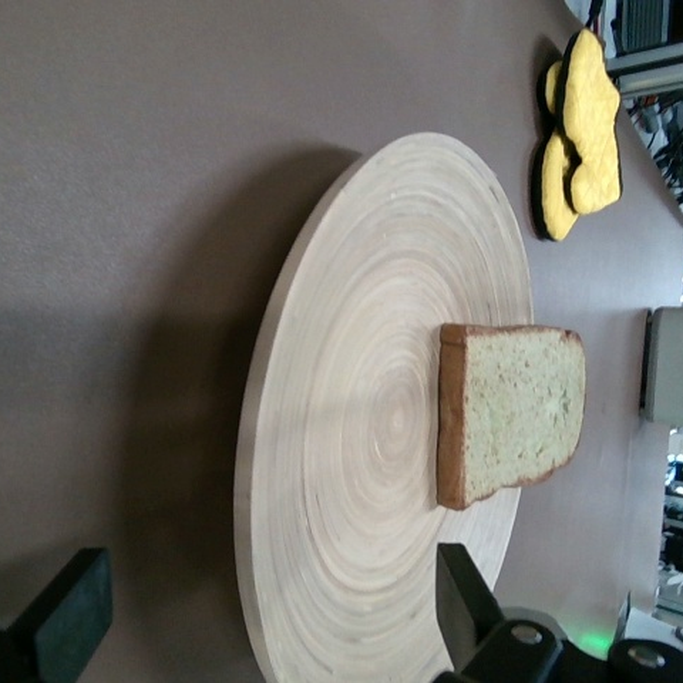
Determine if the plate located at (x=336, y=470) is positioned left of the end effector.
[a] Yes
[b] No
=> [b] No
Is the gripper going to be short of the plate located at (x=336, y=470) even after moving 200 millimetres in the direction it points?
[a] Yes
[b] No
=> [b] No
